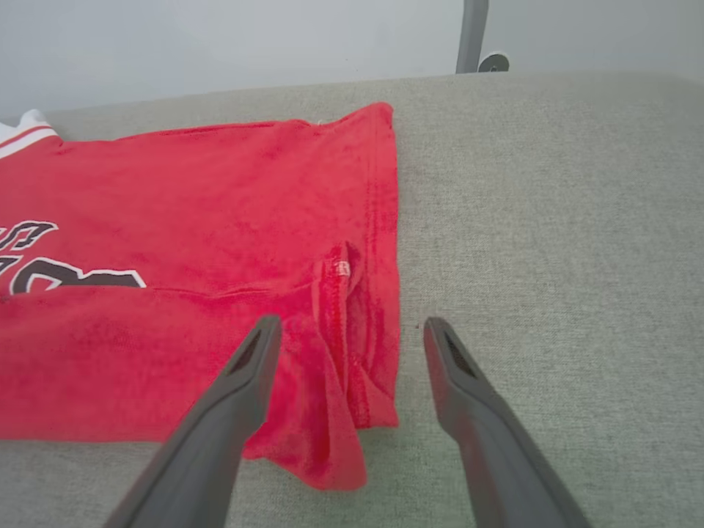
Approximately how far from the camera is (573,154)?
0.804 feet

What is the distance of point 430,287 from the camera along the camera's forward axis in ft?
0.635

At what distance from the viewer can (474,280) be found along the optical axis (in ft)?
0.635

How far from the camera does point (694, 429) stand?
14.9 centimetres

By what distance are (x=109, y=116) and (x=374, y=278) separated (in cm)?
33.3

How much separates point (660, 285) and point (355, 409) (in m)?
0.171

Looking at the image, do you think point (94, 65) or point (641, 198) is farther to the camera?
point (94, 65)

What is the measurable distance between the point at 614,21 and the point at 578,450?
1.878 ft

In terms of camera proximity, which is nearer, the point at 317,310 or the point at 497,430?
the point at 497,430

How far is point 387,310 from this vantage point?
0.182m

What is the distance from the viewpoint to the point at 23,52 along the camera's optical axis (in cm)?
48.1

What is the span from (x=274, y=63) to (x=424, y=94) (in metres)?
0.282

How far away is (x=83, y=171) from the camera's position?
27.1 centimetres

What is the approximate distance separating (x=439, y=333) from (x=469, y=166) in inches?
6.91

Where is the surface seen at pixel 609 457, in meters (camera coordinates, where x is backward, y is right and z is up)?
(-0.147, 0.107, -0.080)

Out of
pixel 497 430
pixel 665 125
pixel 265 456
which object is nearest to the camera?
pixel 497 430

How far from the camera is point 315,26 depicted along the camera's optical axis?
45.2 centimetres

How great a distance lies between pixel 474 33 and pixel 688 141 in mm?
318

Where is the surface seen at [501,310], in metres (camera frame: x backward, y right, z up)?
(-0.184, 0.076, -0.024)

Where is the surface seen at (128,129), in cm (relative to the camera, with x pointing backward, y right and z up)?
(-32.0, -20.2, 12.2)

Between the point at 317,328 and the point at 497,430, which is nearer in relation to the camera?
the point at 497,430

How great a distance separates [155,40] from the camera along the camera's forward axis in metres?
0.470

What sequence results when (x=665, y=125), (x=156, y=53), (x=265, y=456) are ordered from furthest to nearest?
(x=156, y=53)
(x=665, y=125)
(x=265, y=456)
